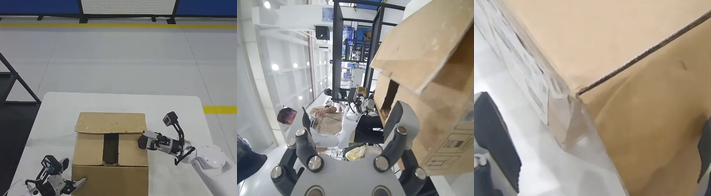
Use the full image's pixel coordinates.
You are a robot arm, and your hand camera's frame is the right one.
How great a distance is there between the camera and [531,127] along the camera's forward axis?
0.24 meters

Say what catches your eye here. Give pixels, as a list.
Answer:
- white printed label (510,49)

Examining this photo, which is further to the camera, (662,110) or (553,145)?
(553,145)

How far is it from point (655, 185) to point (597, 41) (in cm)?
8.3

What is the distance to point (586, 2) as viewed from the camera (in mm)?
107

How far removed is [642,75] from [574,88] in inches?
1.29

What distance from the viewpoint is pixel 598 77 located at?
0.09 m

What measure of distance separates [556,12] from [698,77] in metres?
0.08

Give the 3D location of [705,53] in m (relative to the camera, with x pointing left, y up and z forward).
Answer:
(-0.064, 0.025, 0.119)

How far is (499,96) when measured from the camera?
0.820ft

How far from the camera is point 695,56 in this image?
0.379ft

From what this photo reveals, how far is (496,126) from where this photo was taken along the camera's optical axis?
106mm

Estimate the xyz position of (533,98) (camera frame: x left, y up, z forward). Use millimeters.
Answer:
(50, 0, 185)

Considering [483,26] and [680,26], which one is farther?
[483,26]

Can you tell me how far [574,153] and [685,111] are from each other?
15.2 centimetres

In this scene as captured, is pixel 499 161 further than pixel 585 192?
No

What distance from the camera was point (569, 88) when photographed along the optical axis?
91mm

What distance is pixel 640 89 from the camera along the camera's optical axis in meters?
0.10
